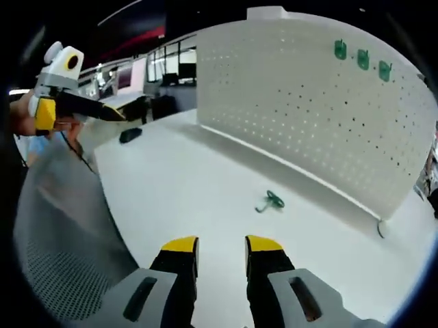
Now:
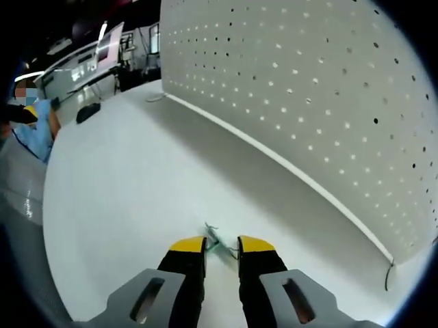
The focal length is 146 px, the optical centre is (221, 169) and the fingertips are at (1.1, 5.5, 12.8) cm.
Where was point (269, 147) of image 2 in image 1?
[282, 158]
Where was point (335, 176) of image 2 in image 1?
[331, 172]
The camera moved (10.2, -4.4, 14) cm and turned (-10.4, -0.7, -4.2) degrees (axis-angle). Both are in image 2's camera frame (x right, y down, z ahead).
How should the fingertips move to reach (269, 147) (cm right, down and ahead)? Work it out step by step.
Same point in image 1: (282, 158)
Lens distortion: too large to triangulate
Depth ≈ 20.4 cm
Right of the camera ≈ 7.0 cm
Down from the camera ≈ -3.2 cm
Offset = (right, down, depth) - fingertips = (7.0, -3.2, 20.4) - (1.1, 5.5, 12.8) = (5.9, -8.7, 7.6) cm
Between the fingers? no
